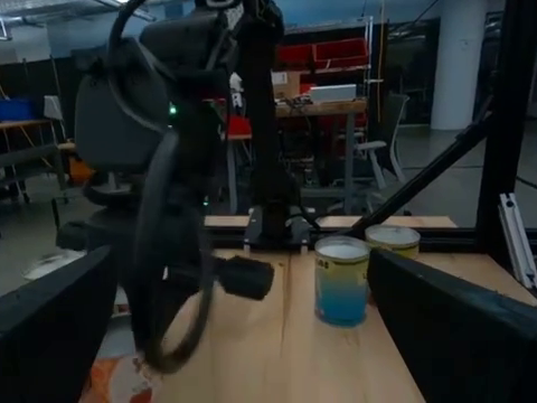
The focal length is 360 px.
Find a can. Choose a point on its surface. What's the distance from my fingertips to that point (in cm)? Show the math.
Where the fingertips would meet: pixel (253, 268), depth ≈ 11.0 cm
Can: pixel (342, 251), depth ≈ 45.1 cm
Forward = object depth - fingertip depth = 45.1 - 11.0 = 34.1 cm
Right of the fingertips ≈ 14.4 cm
Down from the fingertips ≈ 3.9 cm
Total distance = sqrt(forward^2 + right^2 + down^2) = sqrt(34.1^2 + 14.4^2 + 3.9^2) = 37.2 cm
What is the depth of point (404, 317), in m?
0.091
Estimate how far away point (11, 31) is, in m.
4.753
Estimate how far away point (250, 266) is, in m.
0.264
